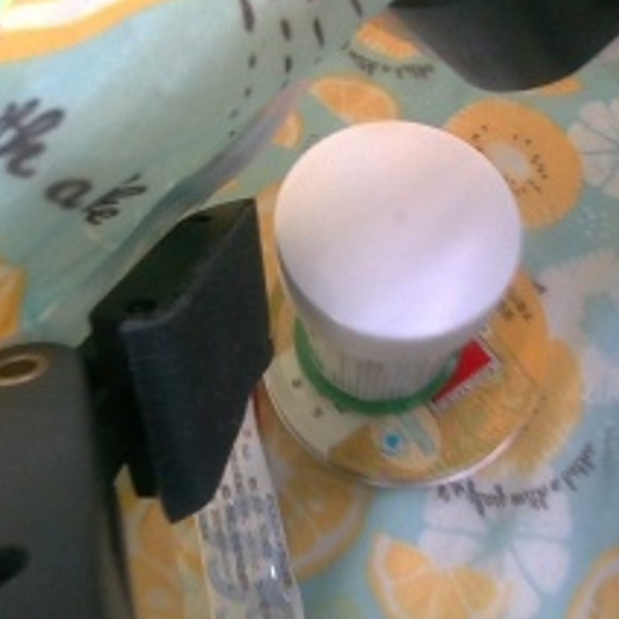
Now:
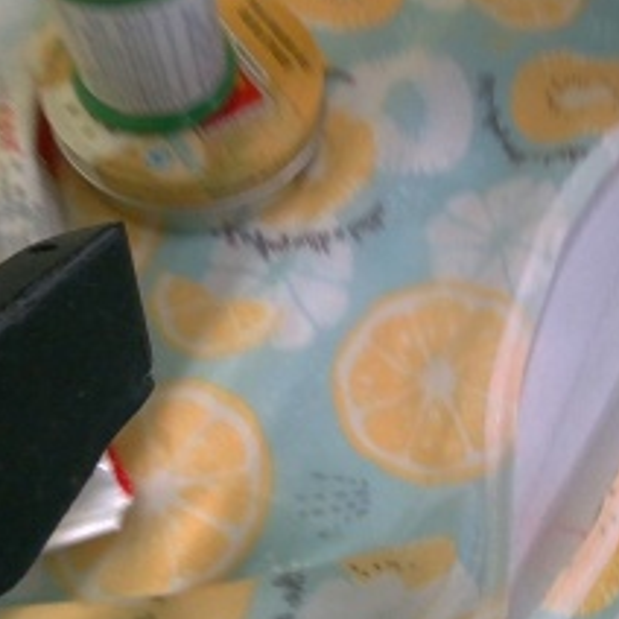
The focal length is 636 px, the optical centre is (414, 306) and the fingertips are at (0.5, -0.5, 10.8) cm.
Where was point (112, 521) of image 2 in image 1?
out of view
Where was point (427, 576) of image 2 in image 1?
out of view
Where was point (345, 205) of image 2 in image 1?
[559, 451]
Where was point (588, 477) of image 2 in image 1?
out of view
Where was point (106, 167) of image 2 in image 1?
[339, 454]
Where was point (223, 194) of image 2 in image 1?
[453, 469]
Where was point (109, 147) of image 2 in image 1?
[341, 431]
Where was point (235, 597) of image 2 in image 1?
out of view
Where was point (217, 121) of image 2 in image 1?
[447, 393]
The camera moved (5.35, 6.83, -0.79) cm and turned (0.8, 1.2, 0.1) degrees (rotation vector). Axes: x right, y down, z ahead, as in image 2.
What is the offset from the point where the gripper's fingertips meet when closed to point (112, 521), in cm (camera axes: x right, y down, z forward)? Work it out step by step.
In image 1: out of view, so can't triangulate
Depth by eye ≈ 12.6 cm
Right of the camera = (x - centre x) × depth / focal length = (112 - 414) × 12.6 / 636 = -6.0 cm
Down from the camera = (y - centre y) × depth / focal length = (521 - 306) × 12.6 / 636 = 4.3 cm
From the fingertips = (right, down, depth) - fingertips = (-6.0, 4.3, 12.6) - (0.5, -0.5, 10.8) = (-6.5, 4.8, 1.8) cm
Would closing now pinch that exact spot? no
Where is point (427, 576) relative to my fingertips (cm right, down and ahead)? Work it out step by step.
In image 1: out of view, so can't triangulate
Depth by eye ≈ 13.3 cm
Right of the camera = (x - centre x) × depth / focal length = (427 - 414) × 13.3 / 636 = 0.3 cm
Down from the camera = (y - centre y) × depth / focal length = (576 - 306) × 13.3 / 636 = 5.6 cm
From the fingertips = (right, down, depth) - fingertips = (0.3, 5.6, 13.3) - (0.5, -0.5, 10.8) = (-0.2, 6.1, 2.5) cm
Would closing now pinch that exact spot? no
